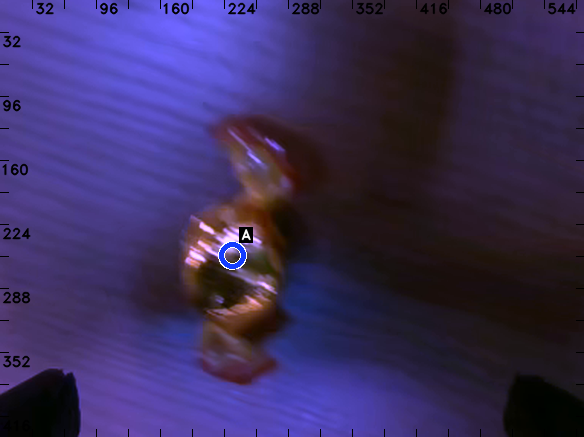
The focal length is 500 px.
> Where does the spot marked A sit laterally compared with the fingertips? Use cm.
left 1.3 centimetres
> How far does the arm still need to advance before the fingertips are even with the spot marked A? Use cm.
about 1.1 centimetres
